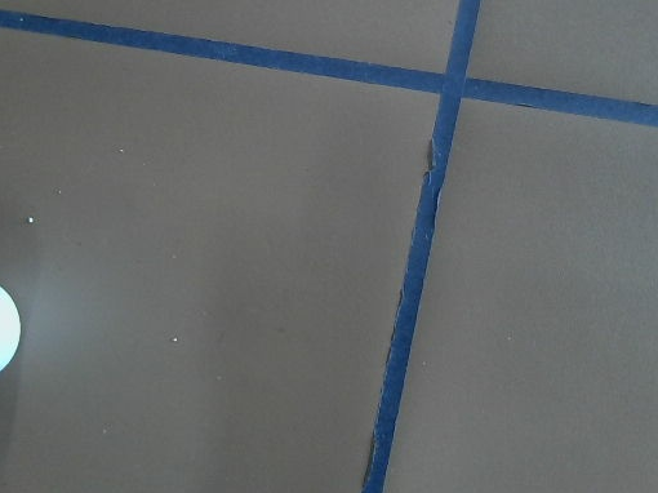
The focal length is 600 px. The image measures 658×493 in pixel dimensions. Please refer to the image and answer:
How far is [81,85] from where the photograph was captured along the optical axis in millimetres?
331

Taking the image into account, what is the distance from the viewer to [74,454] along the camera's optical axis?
0.331m

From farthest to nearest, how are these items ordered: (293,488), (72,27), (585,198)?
(72,27), (293,488), (585,198)

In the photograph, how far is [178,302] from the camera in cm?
32.2

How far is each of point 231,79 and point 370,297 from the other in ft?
0.451

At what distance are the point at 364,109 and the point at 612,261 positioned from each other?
143 mm

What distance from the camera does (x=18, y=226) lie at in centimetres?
33.7

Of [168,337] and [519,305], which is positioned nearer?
[519,305]

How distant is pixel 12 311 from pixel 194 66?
0.549 ft

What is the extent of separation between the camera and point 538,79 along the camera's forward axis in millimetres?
292

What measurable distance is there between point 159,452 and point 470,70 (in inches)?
10.13

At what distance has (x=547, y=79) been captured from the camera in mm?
291

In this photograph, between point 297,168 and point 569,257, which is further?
point 297,168

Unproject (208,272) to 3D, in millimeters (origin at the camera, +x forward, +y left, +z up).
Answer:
(319, 64, -14)

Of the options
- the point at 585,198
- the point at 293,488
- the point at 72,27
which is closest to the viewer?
the point at 585,198

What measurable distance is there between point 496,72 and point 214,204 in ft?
0.525

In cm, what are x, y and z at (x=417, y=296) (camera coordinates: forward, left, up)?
(30.1, -4.5, -2.5)

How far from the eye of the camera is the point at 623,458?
0.939ft

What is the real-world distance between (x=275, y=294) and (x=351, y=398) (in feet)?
0.215

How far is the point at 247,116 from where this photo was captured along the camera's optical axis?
1.035 feet

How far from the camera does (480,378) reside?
29.7 centimetres

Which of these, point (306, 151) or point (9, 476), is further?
point (9, 476)

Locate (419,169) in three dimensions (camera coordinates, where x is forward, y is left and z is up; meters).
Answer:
(0.301, -0.046, 0.039)
